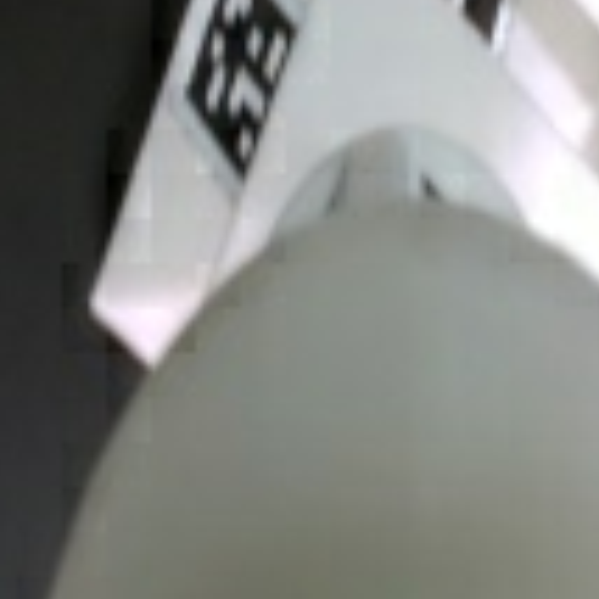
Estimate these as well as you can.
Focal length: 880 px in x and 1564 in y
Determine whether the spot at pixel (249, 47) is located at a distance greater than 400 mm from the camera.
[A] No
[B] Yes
[A] No
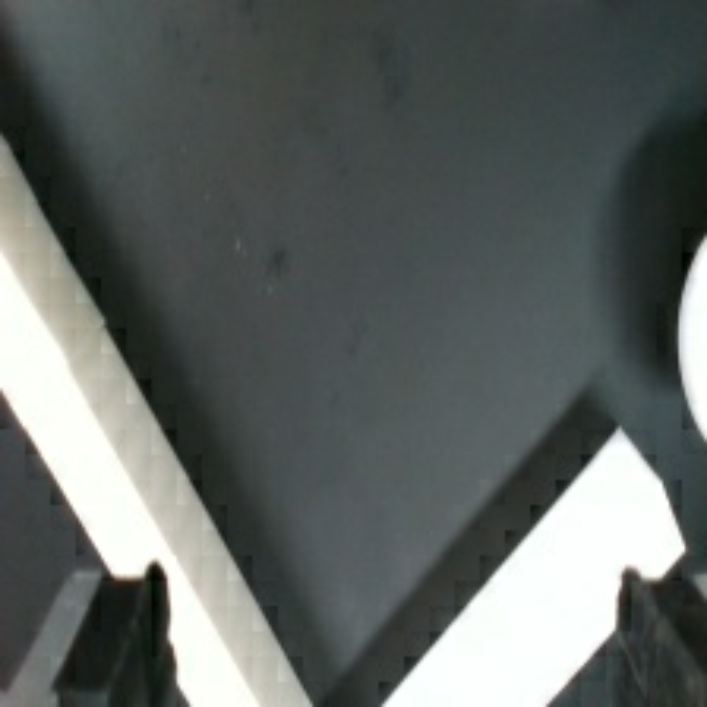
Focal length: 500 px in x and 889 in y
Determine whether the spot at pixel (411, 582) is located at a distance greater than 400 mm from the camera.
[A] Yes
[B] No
[B] No
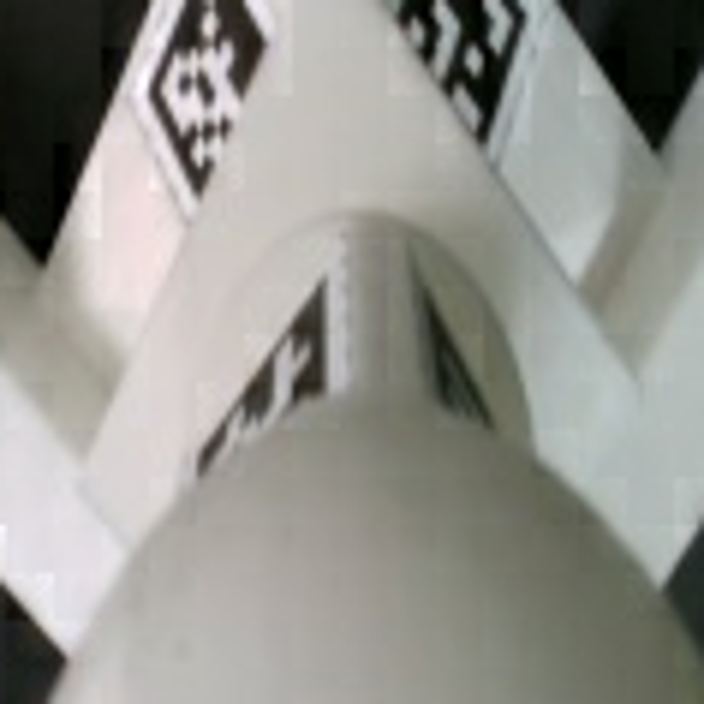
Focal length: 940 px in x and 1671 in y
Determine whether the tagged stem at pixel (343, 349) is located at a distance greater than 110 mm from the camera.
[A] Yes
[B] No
[B] No
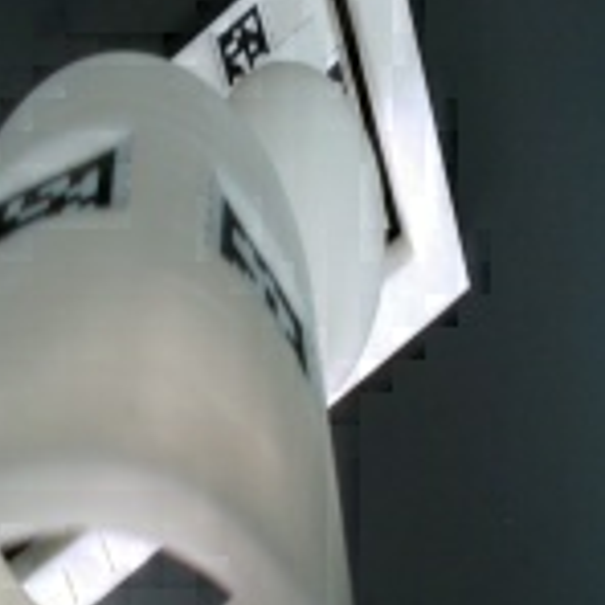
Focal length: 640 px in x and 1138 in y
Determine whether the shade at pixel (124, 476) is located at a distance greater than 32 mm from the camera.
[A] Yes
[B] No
[A] Yes
